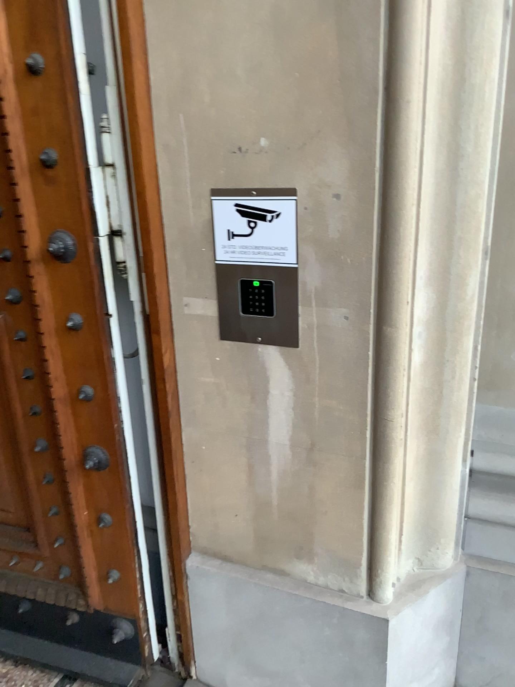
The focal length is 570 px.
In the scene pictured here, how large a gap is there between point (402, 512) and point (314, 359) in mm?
452

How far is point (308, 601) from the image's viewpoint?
1470mm

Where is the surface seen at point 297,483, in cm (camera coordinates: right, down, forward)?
(10, 36, 140)

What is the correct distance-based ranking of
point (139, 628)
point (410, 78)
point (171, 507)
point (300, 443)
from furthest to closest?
point (139, 628) → point (171, 507) → point (300, 443) → point (410, 78)

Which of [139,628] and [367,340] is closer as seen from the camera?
[367,340]

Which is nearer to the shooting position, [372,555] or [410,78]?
[410,78]

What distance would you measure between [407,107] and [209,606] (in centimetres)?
139

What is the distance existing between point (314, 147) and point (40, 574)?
1.48 meters

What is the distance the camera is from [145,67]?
1217 mm

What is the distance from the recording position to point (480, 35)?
44.1 inches

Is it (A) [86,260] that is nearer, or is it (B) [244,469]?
(A) [86,260]

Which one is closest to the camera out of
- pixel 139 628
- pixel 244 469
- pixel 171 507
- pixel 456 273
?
pixel 456 273

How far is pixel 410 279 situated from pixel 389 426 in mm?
327

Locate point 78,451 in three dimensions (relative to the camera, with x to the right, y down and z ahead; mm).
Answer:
(-474, 305, 1516)

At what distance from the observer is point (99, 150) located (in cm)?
144

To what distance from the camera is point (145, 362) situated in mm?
1455

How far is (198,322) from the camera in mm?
1376

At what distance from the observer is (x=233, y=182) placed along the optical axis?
4.03 feet

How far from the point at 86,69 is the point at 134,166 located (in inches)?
15.1

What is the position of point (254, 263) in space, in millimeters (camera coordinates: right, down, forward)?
(-3, -161, 1262)

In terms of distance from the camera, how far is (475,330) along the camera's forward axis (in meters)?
1.35

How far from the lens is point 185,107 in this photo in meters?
1.22

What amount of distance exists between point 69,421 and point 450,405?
3.17ft
